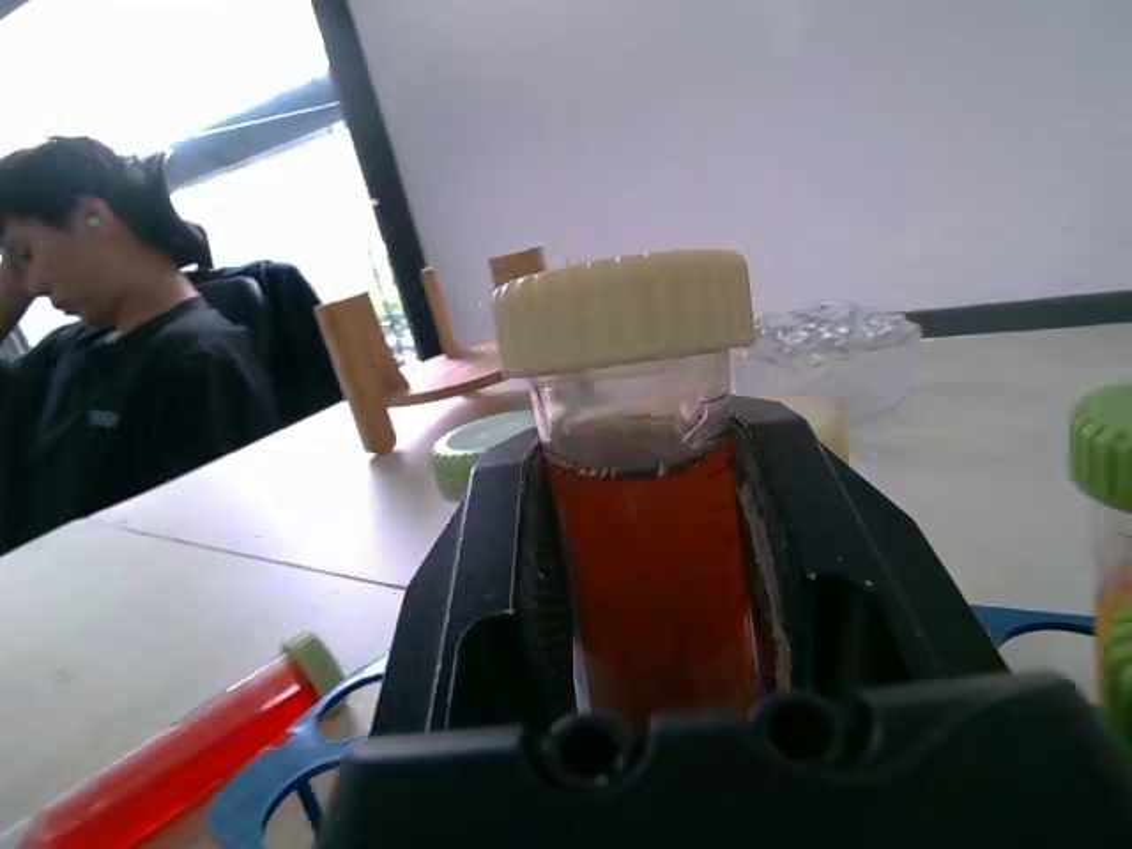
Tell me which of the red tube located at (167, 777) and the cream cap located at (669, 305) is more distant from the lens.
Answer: the red tube
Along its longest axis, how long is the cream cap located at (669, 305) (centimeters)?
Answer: I'd guess 2.8 cm.
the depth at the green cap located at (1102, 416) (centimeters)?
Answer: 10.9 cm from the camera.
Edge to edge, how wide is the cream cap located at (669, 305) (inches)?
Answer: I'd estimate 0.4 in.
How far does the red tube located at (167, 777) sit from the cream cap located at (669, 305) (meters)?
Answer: I'd say 0.261 m.
